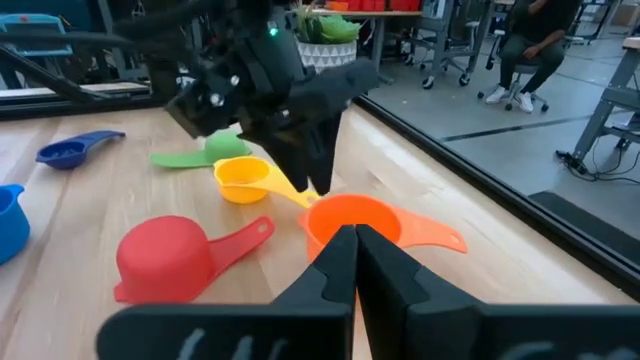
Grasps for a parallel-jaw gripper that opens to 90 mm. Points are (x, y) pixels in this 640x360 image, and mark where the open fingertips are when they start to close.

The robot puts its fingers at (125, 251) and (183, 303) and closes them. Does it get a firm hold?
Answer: Yes

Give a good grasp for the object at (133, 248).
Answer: [[113, 269], [221, 269]]

